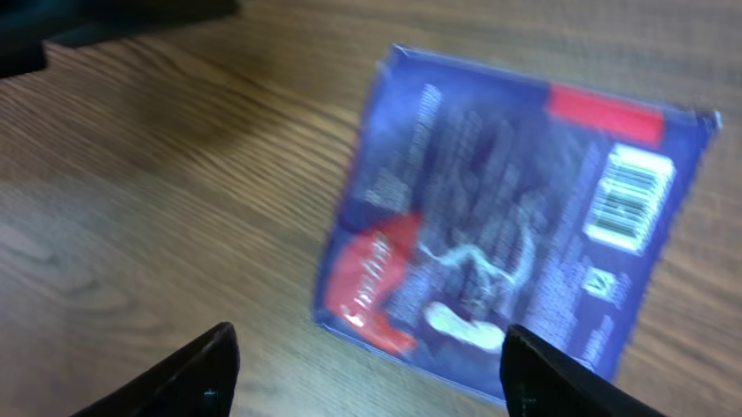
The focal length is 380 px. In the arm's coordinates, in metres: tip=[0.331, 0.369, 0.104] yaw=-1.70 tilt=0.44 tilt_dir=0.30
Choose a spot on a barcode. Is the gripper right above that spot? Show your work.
Barcode: at (634, 183)
Going straight down, the gripper lands at: (394, 291)
Gap right in the image ~ 0.082 m
Gap up in the image ~ 0.042 m
Image right, in the arm's axes = (cos(yaw), sin(yaw)) = (cos(-1.70), sin(-1.70)) = (-0.129, -0.992)
Image up, in the arm's axes = (-sin(yaw), cos(yaw)) = (0.992, -0.129)
Move = gap right * image right + gap up * image up = 0.082 * (-0.129, -0.992) + 0.042 * (0.992, -0.129) = (0.031, -0.087) m
Target = tip + move = (0.331, 0.369) + (0.031, -0.087) = (0.362, 0.282) m
Distance to move = sqrt(0.031**2 + (-0.087)**2) = 0.092 m
Lined up (within 0.02 m)? 0.092 >= 0.02, so no
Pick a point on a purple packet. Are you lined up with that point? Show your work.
Purple packet: at (522, 174)
Going straight down, the gripper lands at: (394, 291)
Gap right in the image ~ 0.045 m
Gap up in the image ~ 0.046 m
Image right, in the arm's axes = (cos(yaw), sin(yaw)) = (cos(-1.70), sin(-1.70)) = (-0.129, -0.992)
Image up, in the arm's axes = (-sin(yaw), cos(yaw)) = (0.992, -0.129)
Move = gap right * image right + gap up * image up = 0.045 * (-0.129, -0.992) + 0.046 * (0.992, -0.129) = (0.040, -0.051) m
Target = tip + move = (0.331, 0.369) + (0.040, -0.051) = (0.371, 0.318) m
Distance to move = sqrt(0.040**2 + (-0.051)**2) = 0.065 m
Lined up (within 0.02 m)? 0.065 >= 0.02, so no
